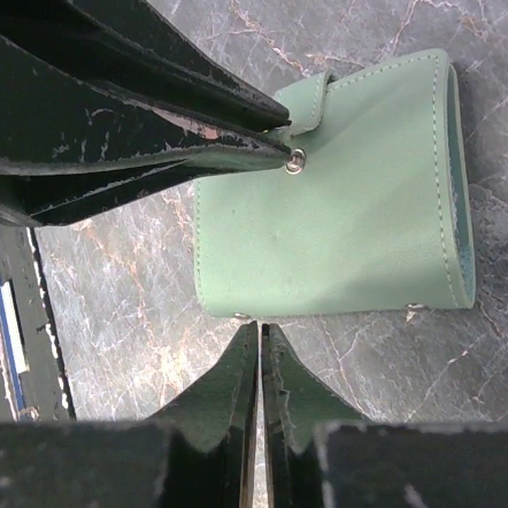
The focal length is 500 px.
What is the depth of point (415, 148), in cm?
14.3
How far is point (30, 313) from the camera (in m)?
0.34
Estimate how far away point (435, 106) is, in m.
0.14
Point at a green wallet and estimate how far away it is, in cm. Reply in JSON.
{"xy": [336, 235], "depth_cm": 16.0}
